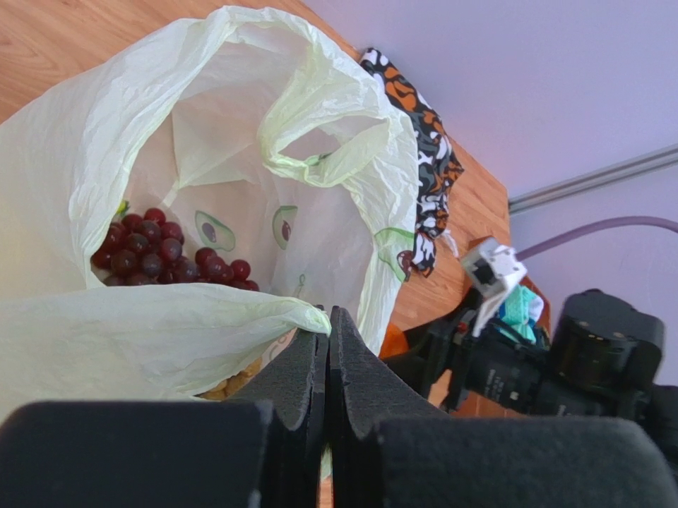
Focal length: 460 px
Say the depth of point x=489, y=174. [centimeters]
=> 103.5 cm
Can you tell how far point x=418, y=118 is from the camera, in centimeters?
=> 75.0 cm
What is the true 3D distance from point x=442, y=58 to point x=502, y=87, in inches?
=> 5.0 in
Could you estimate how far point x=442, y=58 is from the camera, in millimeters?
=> 769 mm
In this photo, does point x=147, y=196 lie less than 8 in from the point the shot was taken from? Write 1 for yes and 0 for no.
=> 0
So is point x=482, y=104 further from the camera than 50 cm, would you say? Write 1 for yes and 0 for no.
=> 1
